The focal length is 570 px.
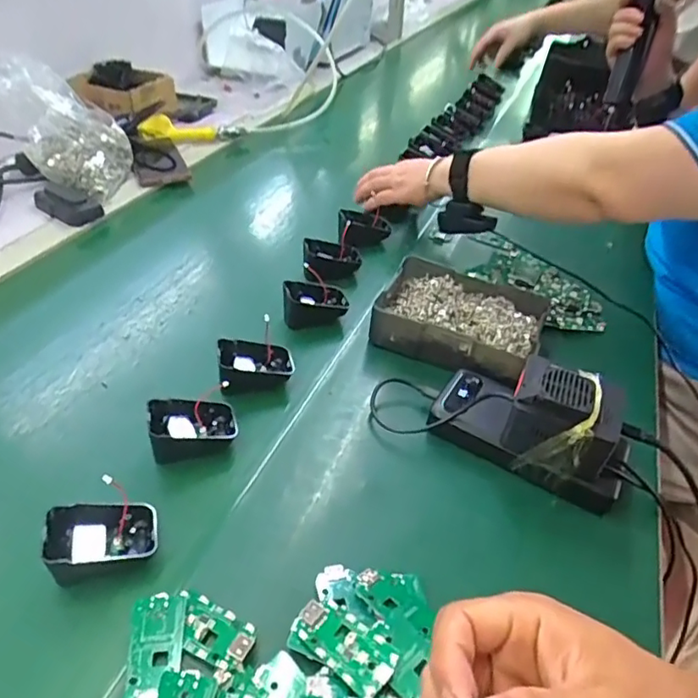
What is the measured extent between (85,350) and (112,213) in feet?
1.097

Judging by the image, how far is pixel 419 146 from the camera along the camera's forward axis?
3.259 ft

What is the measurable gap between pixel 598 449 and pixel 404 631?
19.1 cm

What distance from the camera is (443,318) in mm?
587

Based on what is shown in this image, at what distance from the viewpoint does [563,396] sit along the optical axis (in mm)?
431

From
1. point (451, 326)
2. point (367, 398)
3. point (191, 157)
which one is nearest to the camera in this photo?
point (367, 398)

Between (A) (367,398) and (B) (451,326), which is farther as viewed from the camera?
(B) (451,326)

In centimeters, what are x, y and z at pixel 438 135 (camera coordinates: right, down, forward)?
(16.1, -38.3, 102.9)

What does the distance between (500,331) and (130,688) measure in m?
0.419

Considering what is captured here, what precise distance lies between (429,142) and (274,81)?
437 millimetres

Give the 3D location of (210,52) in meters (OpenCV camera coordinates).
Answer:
(-0.324, -0.693, 1.328)

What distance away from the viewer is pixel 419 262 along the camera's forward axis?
635mm

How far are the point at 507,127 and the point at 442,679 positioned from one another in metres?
1.386

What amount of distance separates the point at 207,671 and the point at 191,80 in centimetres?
137.1

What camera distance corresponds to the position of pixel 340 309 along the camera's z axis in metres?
0.609

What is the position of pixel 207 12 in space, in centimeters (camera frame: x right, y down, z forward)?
(-31.9, -76.1, 128.1)

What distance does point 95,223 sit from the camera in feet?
2.533

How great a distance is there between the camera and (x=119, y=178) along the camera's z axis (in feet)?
2.785

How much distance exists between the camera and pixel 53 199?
769 mm

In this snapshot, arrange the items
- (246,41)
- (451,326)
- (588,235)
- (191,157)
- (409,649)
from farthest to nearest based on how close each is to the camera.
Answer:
(246,41) → (191,157) → (588,235) → (451,326) → (409,649)

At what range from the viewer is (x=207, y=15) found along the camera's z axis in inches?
50.83

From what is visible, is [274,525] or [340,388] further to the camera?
[340,388]

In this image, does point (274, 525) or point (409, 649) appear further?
point (274, 525)
